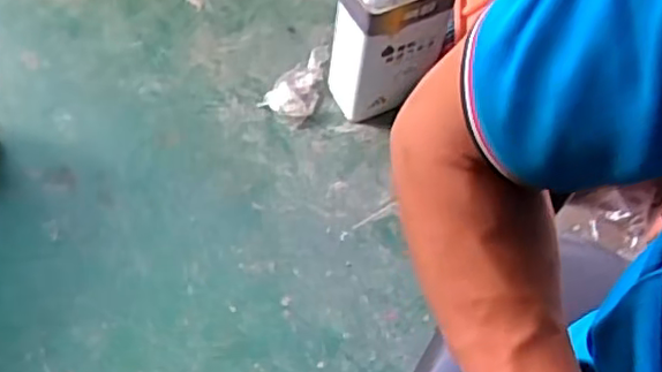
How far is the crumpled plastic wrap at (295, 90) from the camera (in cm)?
134.4
